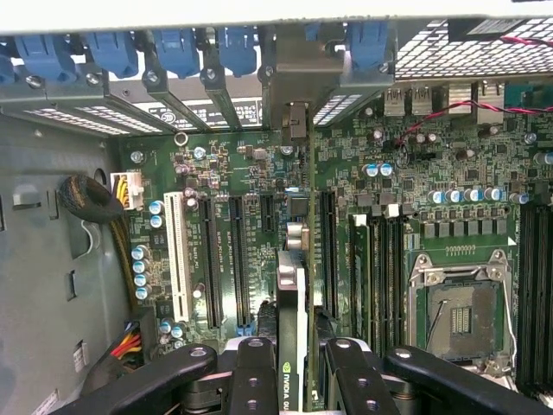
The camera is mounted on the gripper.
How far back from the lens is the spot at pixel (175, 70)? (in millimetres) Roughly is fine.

110

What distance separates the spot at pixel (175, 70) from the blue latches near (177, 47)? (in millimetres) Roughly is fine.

8

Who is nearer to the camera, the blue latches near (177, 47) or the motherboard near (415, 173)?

blue latches

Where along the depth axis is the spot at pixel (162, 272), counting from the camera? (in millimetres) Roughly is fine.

235

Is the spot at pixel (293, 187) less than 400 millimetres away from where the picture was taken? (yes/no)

Yes

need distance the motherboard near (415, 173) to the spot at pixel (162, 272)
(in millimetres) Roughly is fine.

188

